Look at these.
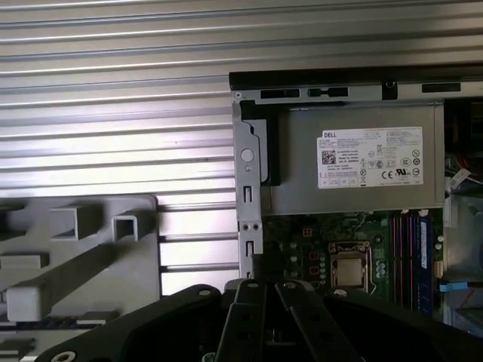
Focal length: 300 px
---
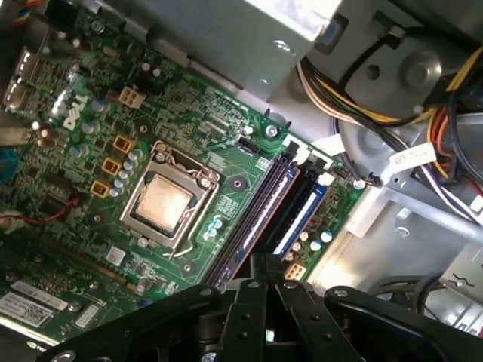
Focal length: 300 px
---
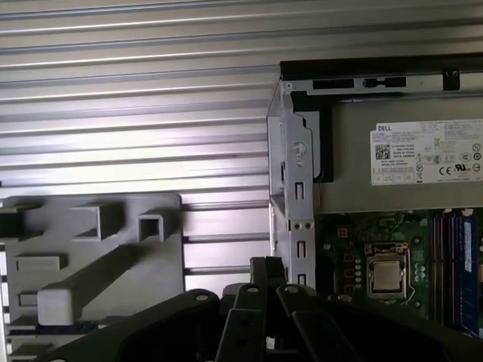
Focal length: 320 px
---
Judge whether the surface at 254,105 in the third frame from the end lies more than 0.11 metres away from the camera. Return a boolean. true
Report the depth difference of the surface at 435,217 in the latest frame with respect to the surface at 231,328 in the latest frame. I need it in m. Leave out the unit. 0.263
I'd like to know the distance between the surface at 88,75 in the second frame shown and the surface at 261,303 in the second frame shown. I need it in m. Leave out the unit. 0.184
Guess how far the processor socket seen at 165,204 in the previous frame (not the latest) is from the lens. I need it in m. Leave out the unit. 0.210
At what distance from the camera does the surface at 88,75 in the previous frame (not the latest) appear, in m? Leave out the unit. 0.198
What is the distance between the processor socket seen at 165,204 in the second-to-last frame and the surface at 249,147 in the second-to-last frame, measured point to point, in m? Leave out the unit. 0.071
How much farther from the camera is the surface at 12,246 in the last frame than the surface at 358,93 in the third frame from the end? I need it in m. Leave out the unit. 0.174
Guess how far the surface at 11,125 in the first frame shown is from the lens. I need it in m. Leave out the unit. 0.378
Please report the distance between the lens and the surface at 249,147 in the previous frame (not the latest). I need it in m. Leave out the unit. 0.197
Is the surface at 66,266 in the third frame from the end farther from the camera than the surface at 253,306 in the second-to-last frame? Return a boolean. true
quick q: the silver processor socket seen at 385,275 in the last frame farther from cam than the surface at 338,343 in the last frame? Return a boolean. true
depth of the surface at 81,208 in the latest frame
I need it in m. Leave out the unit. 0.343
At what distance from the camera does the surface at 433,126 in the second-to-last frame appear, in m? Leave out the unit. 0.169
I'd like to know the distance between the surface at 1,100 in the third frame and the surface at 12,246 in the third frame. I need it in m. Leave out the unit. 0.180
